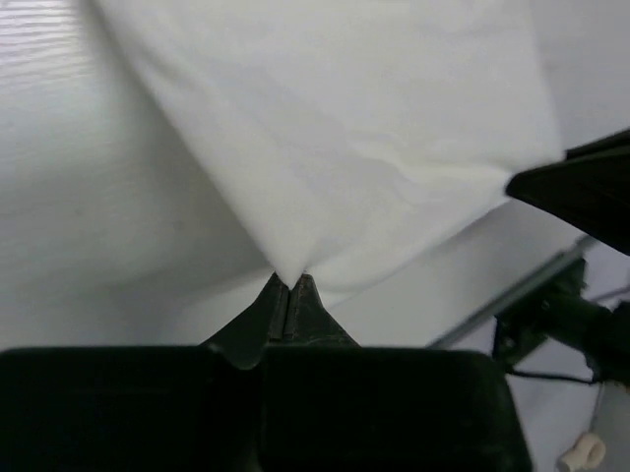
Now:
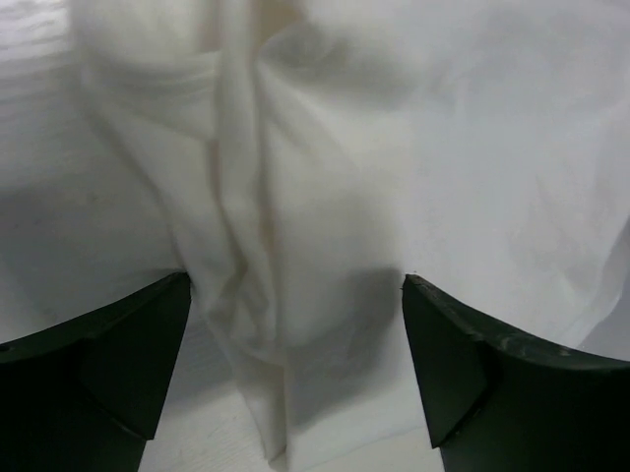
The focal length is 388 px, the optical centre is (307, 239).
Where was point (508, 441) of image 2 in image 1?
on the gripper
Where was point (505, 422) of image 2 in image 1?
on the gripper
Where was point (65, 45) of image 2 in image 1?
out of view
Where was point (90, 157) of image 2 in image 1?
out of view
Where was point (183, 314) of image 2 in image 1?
on the gripper
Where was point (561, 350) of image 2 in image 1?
on the gripper
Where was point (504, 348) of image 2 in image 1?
on the gripper
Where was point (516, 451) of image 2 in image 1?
on the gripper
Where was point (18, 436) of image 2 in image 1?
on the gripper
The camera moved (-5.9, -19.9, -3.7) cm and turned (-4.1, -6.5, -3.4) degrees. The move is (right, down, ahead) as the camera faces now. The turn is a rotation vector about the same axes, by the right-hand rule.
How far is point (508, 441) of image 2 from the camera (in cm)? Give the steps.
In image 1: it moves with the camera, so can't triangulate
Depth ≈ 7.1 cm
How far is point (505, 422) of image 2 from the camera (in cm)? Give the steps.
In image 1: it moves with the camera, so can't triangulate
Depth ≈ 7.0 cm
